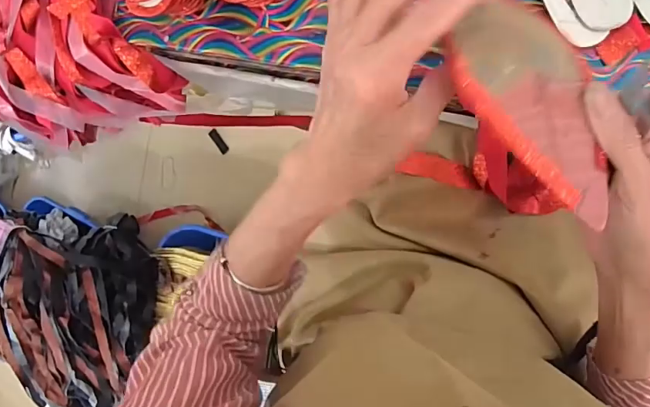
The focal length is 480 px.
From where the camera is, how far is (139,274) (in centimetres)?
100.9

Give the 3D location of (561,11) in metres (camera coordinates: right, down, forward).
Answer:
(0.197, -0.160, 0.337)

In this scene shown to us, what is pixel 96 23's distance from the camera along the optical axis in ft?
1.479

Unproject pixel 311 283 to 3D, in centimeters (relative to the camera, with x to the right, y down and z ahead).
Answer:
(-1.5, 8.6, 51.0)

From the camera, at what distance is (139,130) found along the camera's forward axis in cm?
130.1

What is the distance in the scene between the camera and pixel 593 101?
0.219 m

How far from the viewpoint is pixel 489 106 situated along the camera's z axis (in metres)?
0.229

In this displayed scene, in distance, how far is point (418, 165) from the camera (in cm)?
46.4

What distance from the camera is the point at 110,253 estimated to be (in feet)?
3.536

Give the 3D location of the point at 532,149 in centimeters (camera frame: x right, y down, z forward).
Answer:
(10.5, -2.7, 22.3)

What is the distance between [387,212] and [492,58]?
0.266 metres

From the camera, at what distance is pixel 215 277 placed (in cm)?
34.3

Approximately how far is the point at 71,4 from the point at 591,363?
2.091ft

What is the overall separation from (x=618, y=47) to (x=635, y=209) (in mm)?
193

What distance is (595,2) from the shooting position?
0.325 meters
